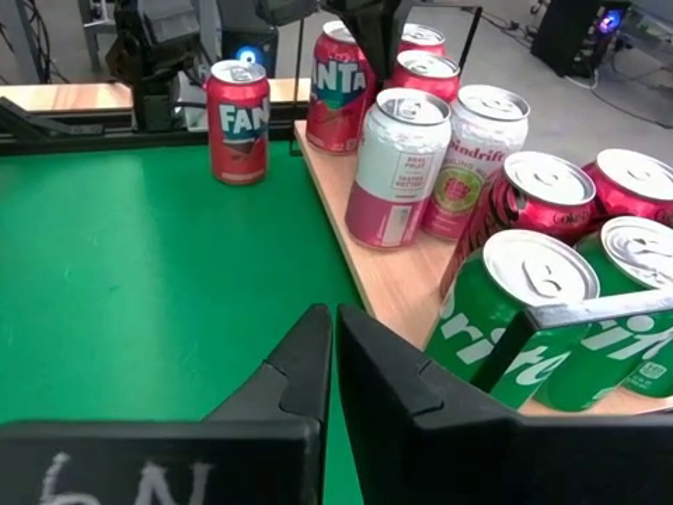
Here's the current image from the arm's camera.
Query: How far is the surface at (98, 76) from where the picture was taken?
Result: approx. 2.224 m
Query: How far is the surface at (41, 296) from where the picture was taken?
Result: approx. 0.361 m
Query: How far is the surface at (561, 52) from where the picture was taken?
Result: approx. 3.149 m
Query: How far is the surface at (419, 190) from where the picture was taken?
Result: approx. 0.352 m
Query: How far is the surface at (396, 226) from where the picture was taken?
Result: approx. 0.373 m
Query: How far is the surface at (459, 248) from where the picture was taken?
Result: approx. 0.332 m
